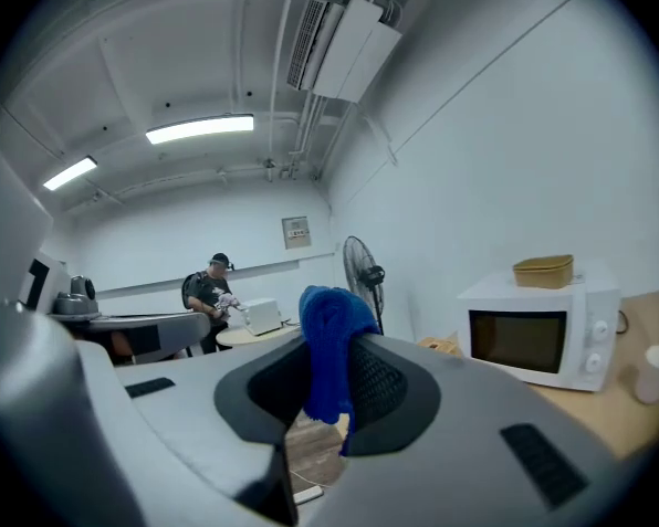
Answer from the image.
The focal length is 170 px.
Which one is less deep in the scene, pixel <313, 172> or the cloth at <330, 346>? cloth at <330, 346>
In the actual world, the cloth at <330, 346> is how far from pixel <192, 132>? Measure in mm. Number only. 2473
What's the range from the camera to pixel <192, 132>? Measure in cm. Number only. 125.5
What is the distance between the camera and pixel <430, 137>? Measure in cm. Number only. 101.4
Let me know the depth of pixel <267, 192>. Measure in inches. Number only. 114.0
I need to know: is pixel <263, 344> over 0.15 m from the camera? No.
